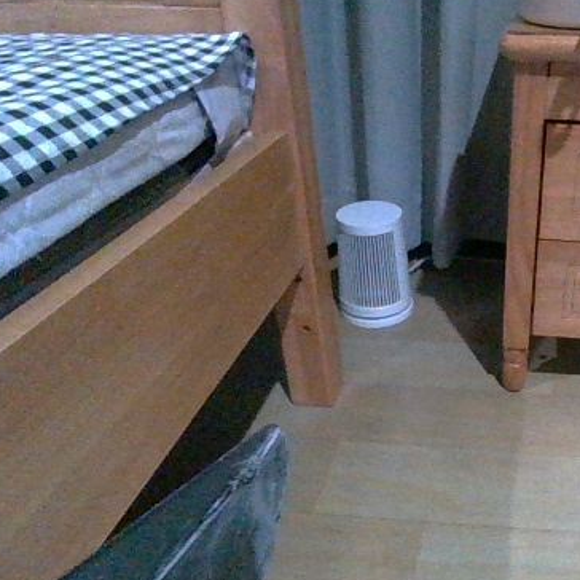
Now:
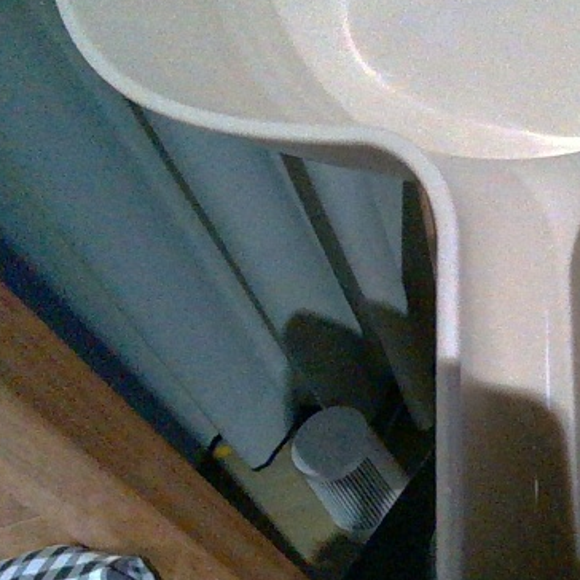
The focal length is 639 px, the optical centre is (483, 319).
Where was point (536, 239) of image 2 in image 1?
out of view
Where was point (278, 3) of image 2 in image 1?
out of view
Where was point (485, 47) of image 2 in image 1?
out of view
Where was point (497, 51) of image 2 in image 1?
out of view
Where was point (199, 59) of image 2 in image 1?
out of view
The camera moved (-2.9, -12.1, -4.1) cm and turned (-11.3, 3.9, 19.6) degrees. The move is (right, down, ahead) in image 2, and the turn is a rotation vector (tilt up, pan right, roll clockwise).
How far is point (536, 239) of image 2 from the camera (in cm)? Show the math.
Same point in image 1: out of view, so can't triangulate
Depth by eye ≈ 10.3 cm
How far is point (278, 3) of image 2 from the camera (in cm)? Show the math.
Same point in image 1: out of view, so can't triangulate
Depth by eye ≈ 18.8 cm
